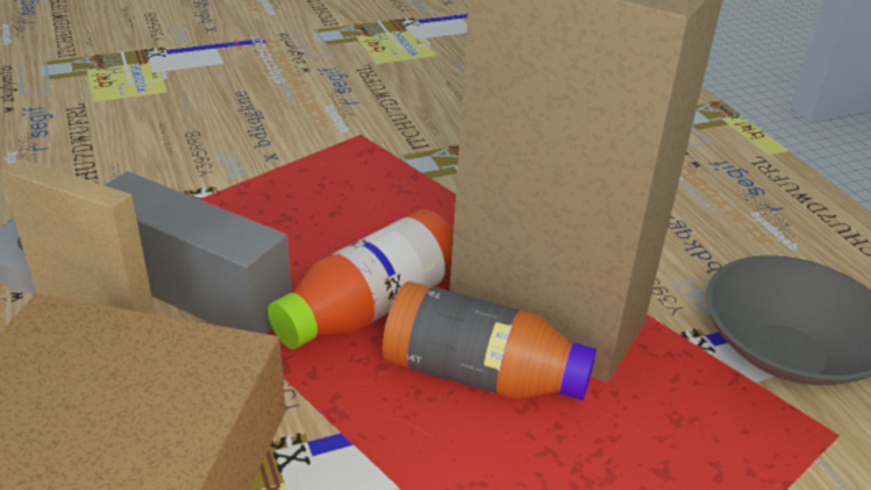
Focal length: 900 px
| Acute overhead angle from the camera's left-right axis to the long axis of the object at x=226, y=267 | 30 deg |
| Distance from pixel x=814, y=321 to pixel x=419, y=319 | 26 cm |
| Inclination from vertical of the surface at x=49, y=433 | 90 deg |
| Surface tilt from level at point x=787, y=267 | 60 deg |
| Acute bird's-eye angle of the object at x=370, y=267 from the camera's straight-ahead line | 45 deg |
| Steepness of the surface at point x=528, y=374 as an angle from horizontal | 73 deg |
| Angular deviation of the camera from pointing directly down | 53 deg |
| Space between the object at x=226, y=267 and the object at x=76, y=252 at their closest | 2 cm |
